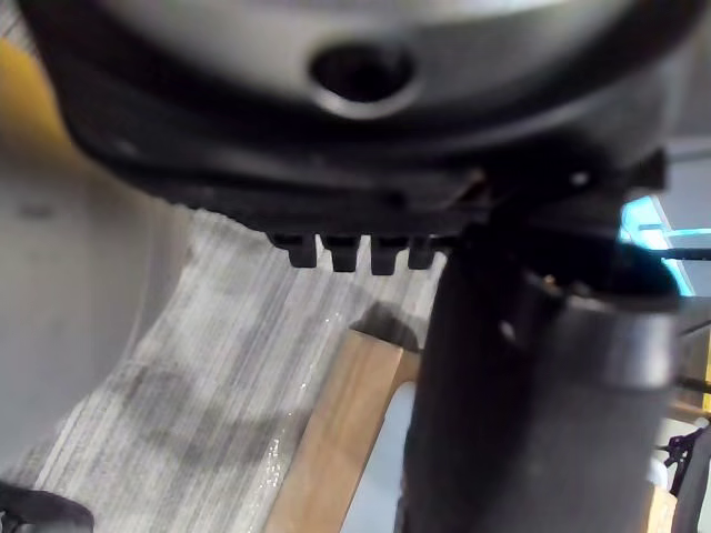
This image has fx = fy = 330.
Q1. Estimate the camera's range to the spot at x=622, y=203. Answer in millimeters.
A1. I'd say 52 millimeters.

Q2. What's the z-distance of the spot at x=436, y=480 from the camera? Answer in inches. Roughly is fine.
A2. It's about 2 inches away.

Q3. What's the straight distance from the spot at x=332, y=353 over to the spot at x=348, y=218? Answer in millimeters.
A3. I'd say 750 millimeters.

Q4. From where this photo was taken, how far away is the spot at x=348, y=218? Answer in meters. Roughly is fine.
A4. About 0.07 meters.

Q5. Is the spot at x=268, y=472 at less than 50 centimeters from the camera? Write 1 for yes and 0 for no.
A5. 0

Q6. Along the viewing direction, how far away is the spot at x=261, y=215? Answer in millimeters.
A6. The camera is 69 millimeters from the spot at x=261, y=215.

